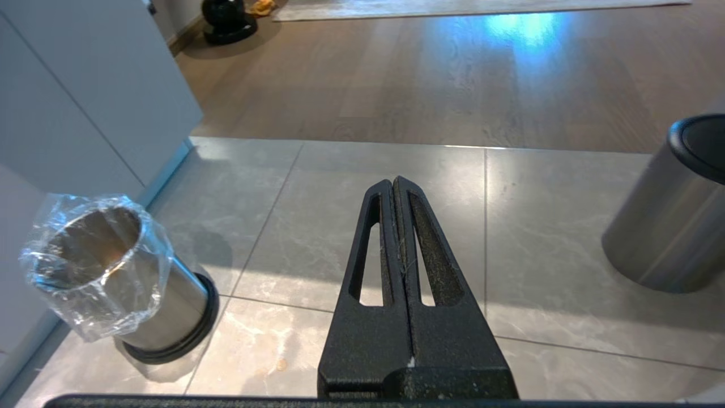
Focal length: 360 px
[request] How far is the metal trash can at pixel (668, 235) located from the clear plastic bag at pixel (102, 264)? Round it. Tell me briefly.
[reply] About 111 cm apart.
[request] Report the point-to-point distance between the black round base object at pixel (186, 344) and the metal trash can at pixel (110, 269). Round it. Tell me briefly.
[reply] Straight line: 27 cm.
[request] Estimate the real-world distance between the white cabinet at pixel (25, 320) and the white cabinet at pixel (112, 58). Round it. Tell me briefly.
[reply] Straight line: 62 cm.
